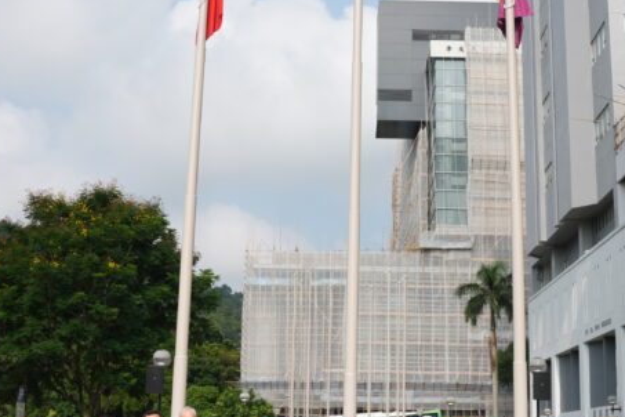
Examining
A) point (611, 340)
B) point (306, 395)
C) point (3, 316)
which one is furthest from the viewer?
point (306, 395)

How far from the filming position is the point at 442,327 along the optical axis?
220ft

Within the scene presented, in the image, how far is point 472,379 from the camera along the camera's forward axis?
66.6m

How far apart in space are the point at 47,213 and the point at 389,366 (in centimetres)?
3254

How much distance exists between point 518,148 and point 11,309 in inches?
931

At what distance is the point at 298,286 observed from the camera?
221ft

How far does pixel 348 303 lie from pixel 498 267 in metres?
48.6

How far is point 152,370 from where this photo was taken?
17231 mm

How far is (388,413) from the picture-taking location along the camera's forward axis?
2485 inches

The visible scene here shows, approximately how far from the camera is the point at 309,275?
67336mm

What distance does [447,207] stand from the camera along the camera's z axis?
7549 cm

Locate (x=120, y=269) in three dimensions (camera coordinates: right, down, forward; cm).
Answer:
(-687, 222, 3436)

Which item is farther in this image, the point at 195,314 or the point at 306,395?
the point at 306,395

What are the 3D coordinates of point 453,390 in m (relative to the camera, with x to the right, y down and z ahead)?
(10.05, 12.94, 66.67)

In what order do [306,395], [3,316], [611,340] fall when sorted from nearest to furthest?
1. [3,316]
2. [611,340]
3. [306,395]

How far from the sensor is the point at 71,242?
114ft

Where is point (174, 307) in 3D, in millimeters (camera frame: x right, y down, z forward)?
(-5288, 3818, 36695)

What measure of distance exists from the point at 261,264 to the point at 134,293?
32.0 metres

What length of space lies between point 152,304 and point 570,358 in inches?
989

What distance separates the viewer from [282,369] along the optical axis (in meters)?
66.4

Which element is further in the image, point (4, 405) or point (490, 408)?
point (490, 408)

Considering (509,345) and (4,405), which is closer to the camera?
(4,405)

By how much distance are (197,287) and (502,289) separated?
29968 millimetres
